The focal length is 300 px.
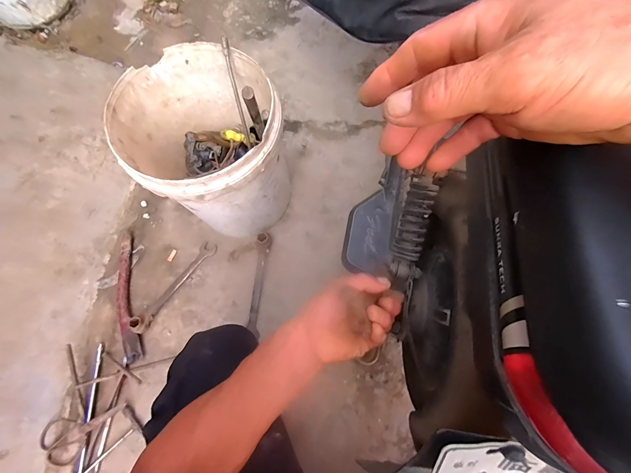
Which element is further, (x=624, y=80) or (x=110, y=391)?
(x=110, y=391)

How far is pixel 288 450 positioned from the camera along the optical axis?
0.462 m

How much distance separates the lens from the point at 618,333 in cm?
12.7

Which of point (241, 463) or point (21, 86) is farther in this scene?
point (21, 86)

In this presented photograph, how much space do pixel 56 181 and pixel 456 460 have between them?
104.4 cm

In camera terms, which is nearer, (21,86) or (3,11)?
(21,86)

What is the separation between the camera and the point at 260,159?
0.526 metres

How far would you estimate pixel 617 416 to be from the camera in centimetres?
12.2

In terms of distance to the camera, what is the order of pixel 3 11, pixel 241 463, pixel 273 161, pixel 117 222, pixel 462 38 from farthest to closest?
1. pixel 3 11
2. pixel 117 222
3. pixel 273 161
4. pixel 241 463
5. pixel 462 38

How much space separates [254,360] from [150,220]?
0.700 m

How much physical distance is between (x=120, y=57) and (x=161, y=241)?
28.13 inches

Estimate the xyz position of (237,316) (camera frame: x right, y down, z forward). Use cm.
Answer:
(-19.7, 20.2, 75.6)

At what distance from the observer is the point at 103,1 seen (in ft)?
3.764

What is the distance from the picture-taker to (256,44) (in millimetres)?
1057

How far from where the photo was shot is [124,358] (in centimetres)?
73.0

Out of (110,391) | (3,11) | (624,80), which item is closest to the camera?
(624,80)

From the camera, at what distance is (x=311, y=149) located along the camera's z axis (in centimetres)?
91.4

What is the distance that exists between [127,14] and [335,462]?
158.7 centimetres

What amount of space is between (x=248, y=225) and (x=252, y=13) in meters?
0.890

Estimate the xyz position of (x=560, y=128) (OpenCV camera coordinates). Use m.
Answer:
(0.105, -0.046, 0.128)

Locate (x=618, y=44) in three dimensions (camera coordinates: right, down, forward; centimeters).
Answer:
(10.9, -6.9, 10.7)

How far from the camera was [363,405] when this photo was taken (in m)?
0.702

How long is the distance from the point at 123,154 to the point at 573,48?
0.618 m
